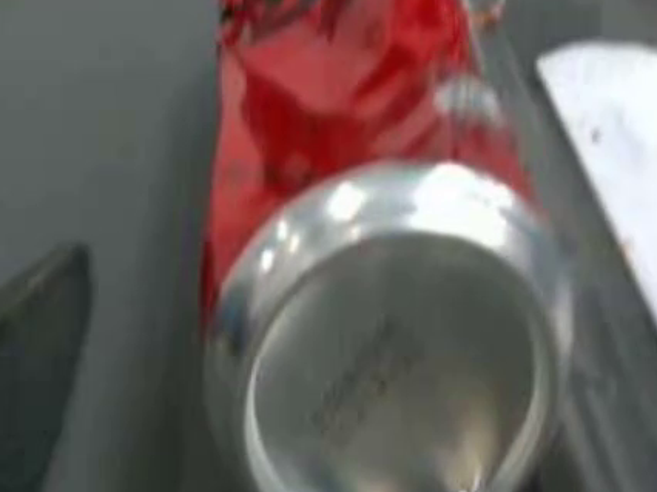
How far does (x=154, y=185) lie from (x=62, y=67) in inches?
2.68

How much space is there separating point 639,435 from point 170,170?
0.124 m

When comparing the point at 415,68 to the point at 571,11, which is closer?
the point at 415,68

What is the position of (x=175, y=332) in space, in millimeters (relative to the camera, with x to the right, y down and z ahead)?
(-33, 14, 162)

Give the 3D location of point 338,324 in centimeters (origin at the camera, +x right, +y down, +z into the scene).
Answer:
(0.1, 0.8, 10.3)

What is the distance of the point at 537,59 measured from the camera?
23.5cm

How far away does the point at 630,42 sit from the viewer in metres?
0.237

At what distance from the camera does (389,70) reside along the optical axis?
13.3cm

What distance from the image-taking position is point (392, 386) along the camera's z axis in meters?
0.108

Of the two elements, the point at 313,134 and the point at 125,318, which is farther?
the point at 125,318

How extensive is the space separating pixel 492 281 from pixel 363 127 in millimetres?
28

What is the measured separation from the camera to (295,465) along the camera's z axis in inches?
4.38

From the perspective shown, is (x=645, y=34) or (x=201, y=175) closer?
(x=201, y=175)

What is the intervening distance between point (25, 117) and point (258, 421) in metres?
0.148

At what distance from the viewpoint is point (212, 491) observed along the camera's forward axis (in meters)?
0.136

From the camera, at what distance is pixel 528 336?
0.339ft

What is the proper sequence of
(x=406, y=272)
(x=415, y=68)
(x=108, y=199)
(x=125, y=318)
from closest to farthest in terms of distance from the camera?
(x=406, y=272)
(x=415, y=68)
(x=125, y=318)
(x=108, y=199)

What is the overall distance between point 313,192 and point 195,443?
0.059m

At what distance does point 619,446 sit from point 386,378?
0.055 meters

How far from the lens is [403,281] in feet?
0.327

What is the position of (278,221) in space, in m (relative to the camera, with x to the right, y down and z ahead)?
(-0.007, -0.003, 0.100)

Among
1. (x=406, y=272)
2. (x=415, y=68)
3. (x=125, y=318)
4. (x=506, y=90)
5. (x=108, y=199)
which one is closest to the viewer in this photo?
(x=406, y=272)

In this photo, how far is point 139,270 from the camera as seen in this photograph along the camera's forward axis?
175 mm
